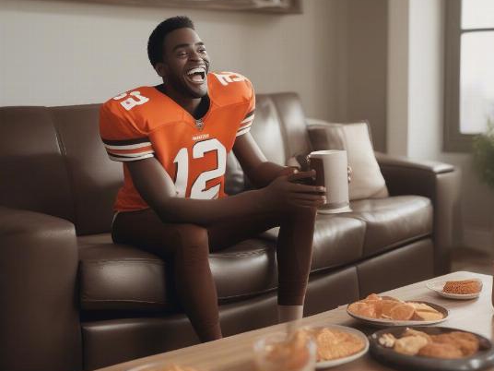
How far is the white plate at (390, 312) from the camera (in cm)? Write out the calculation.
Edge pixels: (348, 305), (445, 320)
Actual size ~ 21.8 cm
Size in pixels = sqrt((445 - 348)**2 + (320 - 305)**2) = 98 px
Focal length ~ 730 px
Distance from the camera = focal length * actual size / size in pixels = 730 * 21.8 / 98 = 162.4 cm
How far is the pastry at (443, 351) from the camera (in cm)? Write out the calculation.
Edge pixels: (419, 351), (463, 354)
Actual size ~ 8.5 cm
Size in pixels = sqrt((463 - 419)**2 + (354 - 351)**2) = 44 px
Distance from the camera = focal length * actual size / size in pixels = 730 * 8.5 / 44 = 141.0 cm
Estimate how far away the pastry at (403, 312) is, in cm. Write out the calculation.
Edge pixels: (390, 311), (414, 311)
Actual size ~ 5.3 cm
Size in pixels = 414 - 390 = 24 px
Distance from the camera = focal length * actual size / size in pixels = 730 * 5.3 / 24 = 161.2 cm
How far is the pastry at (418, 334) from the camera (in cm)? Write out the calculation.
Edge pixels: (405, 330), (429, 338)
Actual size ~ 5.2 cm
Size in pixels = sqrt((429 - 405)**2 + (338 - 330)**2) = 25 px
Distance from the camera = focal length * actual size / size in pixels = 730 * 5.2 / 25 = 151.8 cm
